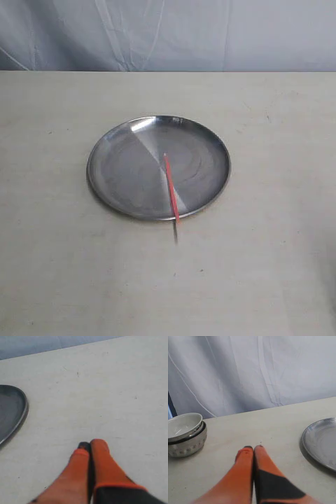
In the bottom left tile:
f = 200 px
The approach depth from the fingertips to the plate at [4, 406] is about 0.32 meters.
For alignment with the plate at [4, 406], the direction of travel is left.
